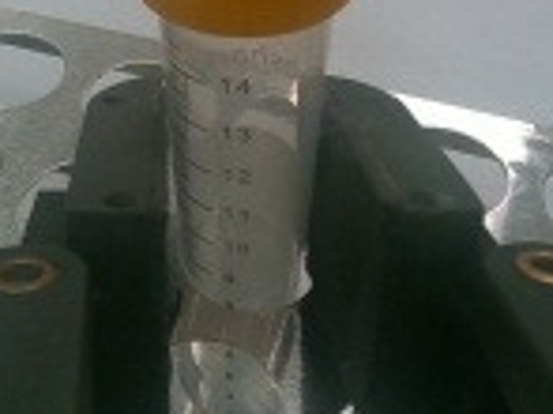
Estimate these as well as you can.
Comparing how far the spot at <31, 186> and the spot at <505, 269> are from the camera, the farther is the spot at <31, 186>.
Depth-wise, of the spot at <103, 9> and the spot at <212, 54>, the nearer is the spot at <212, 54>.
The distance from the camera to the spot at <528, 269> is 7.4 centimeters.
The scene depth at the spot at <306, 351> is 9.1 centimeters.
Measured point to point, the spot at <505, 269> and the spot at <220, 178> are 2.7 centimeters apart.
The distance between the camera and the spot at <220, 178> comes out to 7.9 centimeters.
